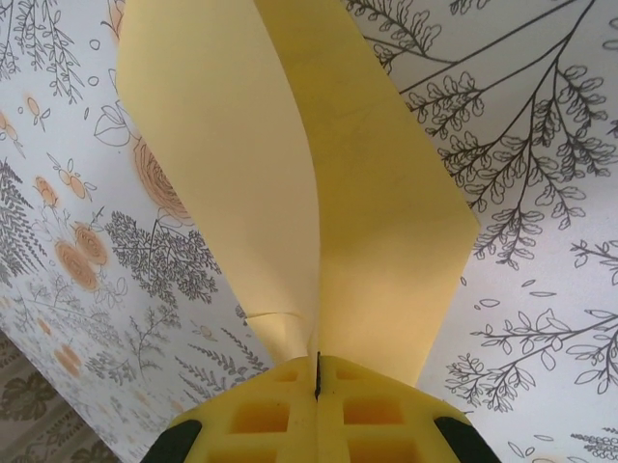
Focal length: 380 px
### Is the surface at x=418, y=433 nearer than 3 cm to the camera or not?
no

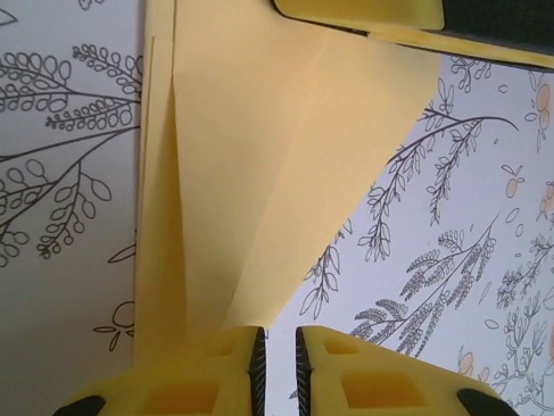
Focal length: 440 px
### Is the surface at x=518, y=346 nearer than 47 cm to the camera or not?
yes

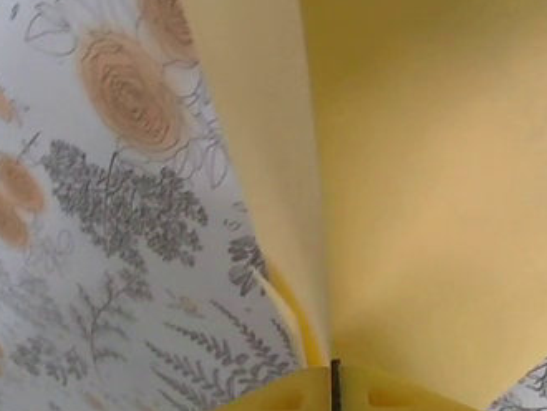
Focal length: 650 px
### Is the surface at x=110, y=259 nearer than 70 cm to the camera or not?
yes

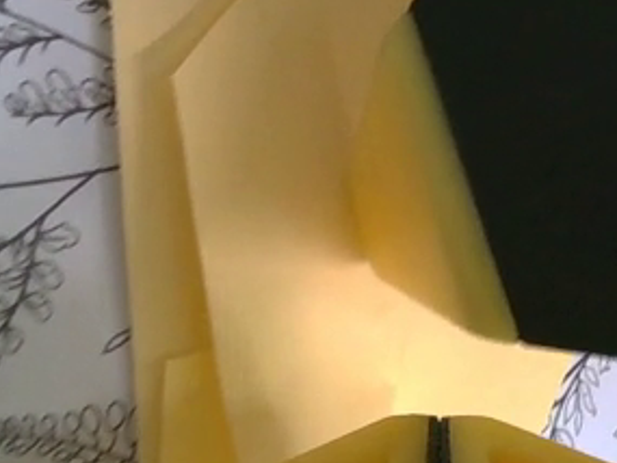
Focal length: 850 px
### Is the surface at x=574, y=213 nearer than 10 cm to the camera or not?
yes

